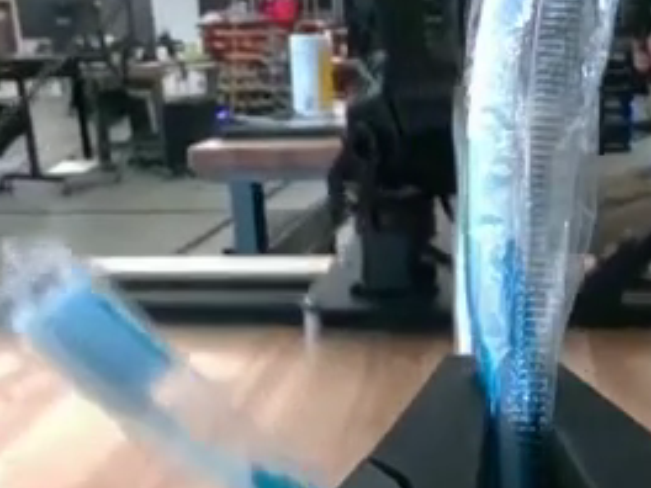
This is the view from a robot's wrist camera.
how far behind point (87, 319), depth-wise, is point (272, 356) (inches)? Use a full sentence.

The distance from the camera to point (272, 356) minus the distance to point (87, 319) comes out to 15.0 inches.

Could you estimate how far the wrapped blue toothbrush seen at (528, 191) is from the camera (inches)? Use a full sentence.

Measured from the camera, the wrapped blue toothbrush seen at (528, 191) is 3.5 inches away.

Work out how far point (117, 353) is from the camera's viewpoint. [inches] Use a full sentence.

The camera sees point (117, 353) at a depth of 6.9 inches.

Please compute the straight-line distance between the wrapped blue toothbrush seen at (528, 191) and point (524, 55). [inches] Reply in plain English.

Straight-line distance, the wrapped blue toothbrush seen at (528, 191) to point (524, 55): 0.6 inches.

Tell me the distance from the camera to point (499, 6). [inches] Use a full sentence.

From the viewpoint of this photo, point (499, 6) is 3.6 inches away.

Answer this for the image: point (467, 405) closer to the camera than point (265, 348)? (yes/no)

Yes.

Camera-to-point (524, 55) range (inches)? Use a full sentence.

Point (524, 55) sits 3.6 inches from the camera.

